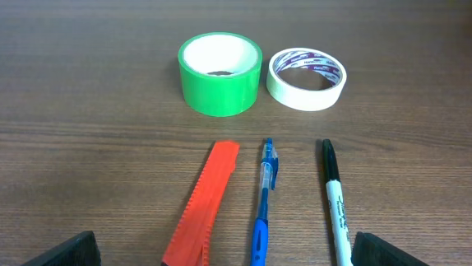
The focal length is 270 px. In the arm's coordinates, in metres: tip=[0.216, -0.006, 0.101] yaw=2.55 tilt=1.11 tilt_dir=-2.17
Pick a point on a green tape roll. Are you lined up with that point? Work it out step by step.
Green tape roll: pixel (219, 56)
Where the gripper would land if lowered vertically: below the picture
Gap right in the picture ≈ -0.010 m
Gap up in the picture ≈ 0.261 m
Picture right, in the arm's axes = (cos(yaw), sin(yaw)) = (cos(2.55), sin(2.55)) = (-0.830, 0.558)
Picture up, in the arm's axes = (-sin(yaw), cos(yaw)) = (-0.558, -0.830)
Move = gap right × picture right + gap up × picture up = -0.010 × (-0.830, 0.558) + 0.261 × (-0.558, -0.830) = (-0.137, -0.222) m
Goal = tip + move = (0.216, -0.006) + (-0.137, -0.222) = (0.079, -0.228) m
Length of the move = √((-0.137)² + (-0.222)²) = 0.261 m
Lined up (within 0.02 m)? 0.261 ≥ 0.02, so no
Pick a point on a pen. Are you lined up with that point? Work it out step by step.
Pen: pixel (333, 185)
Where the gripper would land if lowered vertically: below the picture
Gap right in the picture ≈ 0.093 m
Gap up in the picture ≈ 0.088 m
Picture right, in the arm's axes = (cos(yaw), sin(yaw)) = (cos(2.55), sin(2.55)) = (-0.830, 0.558)
Picture up, in the arm's axes = (-sin(yaw), cos(yaw)) = (-0.558, -0.830)
Move = gap right × picture right + gap up × picture up = 0.093 × (-0.830, 0.558) + 0.088 × (-0.558, -0.830) = (-0.126, -0.021) m
Goal = tip + move = (0.216, -0.006) + (-0.126, -0.021) = (0.090, -0.027) m
Length of the move = √((-0.126)² + (-0.021)²) = 0.128 m
Lined up (within 0.02 m)? 0.128 ≥ 0.02, so no
